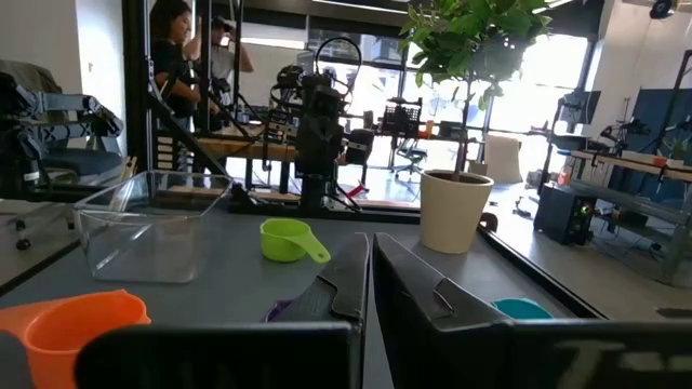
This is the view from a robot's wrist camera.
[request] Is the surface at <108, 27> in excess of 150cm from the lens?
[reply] yes
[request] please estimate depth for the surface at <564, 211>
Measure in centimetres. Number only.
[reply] 309.1
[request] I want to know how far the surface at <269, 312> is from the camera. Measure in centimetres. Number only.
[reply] 39.5
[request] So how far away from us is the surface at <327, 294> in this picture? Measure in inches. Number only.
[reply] 2.7
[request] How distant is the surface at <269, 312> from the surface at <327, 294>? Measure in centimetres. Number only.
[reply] 35.6
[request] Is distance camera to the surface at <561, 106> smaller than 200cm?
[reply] no
